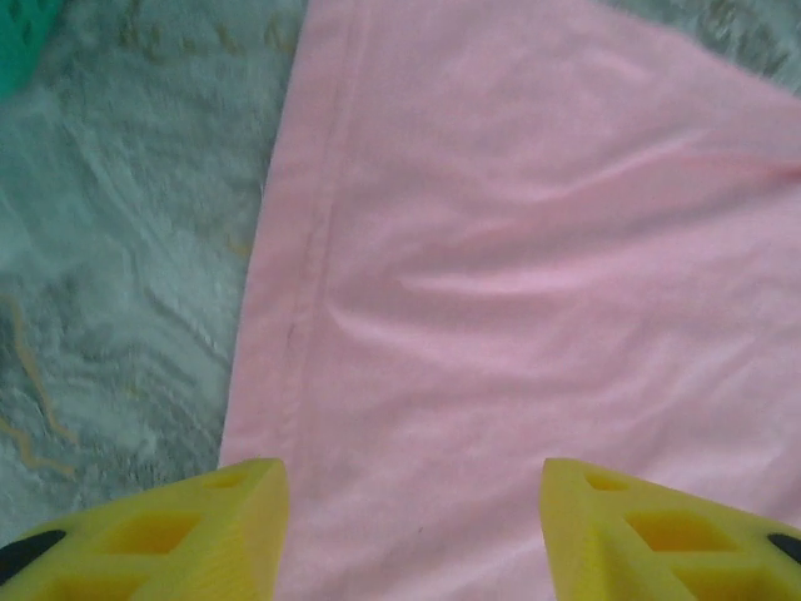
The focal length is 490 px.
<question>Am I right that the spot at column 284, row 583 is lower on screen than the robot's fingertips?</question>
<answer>Yes.</answer>
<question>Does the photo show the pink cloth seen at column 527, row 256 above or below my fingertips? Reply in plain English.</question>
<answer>The pink cloth seen at column 527, row 256 appears above the fingertips in the photo.</answer>
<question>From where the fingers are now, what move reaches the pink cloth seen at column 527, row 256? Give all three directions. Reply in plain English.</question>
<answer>Approximately 4.4 cm right, 0.5 cm up and 11.1 cm forward.</answer>
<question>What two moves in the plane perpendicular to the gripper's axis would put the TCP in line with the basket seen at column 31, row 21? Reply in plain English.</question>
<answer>The in-plane displacement from the gripper axis to the basket seen at column 31, row 21 amounts to 11.0 cm left and 8.4 cm up.</answer>
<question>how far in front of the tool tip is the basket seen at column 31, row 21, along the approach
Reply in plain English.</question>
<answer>Still 9.1 cm.</answer>
